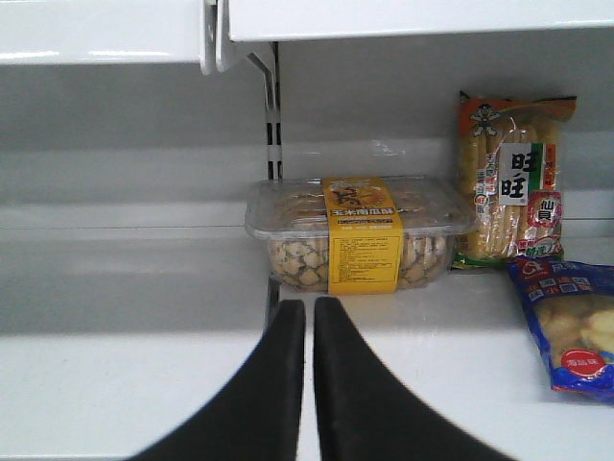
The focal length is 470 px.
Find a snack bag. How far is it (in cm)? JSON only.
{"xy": [508, 136], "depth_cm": 55.5}
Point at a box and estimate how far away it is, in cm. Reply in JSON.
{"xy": [286, 213], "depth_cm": 51.4}
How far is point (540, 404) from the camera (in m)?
0.379
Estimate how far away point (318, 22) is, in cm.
20.1
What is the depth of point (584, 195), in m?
0.638
